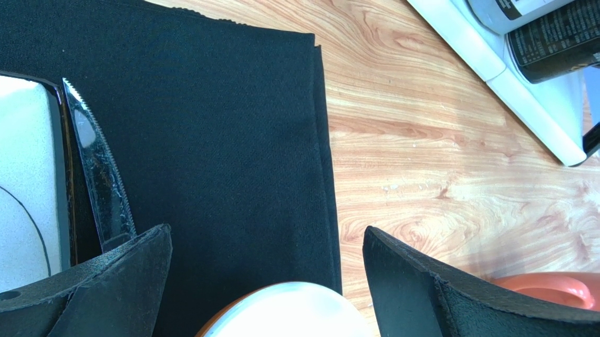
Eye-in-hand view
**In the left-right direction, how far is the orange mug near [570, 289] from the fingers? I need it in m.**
Probably 0.240 metres to the right.

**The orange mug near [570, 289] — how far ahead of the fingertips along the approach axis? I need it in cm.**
3.3 centimetres ahead.

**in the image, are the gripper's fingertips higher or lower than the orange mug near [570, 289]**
The gripper's fingertips are higher in the image.

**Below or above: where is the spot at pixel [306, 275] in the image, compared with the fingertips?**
The spot at pixel [306, 275] appears below the fingertips in the image.

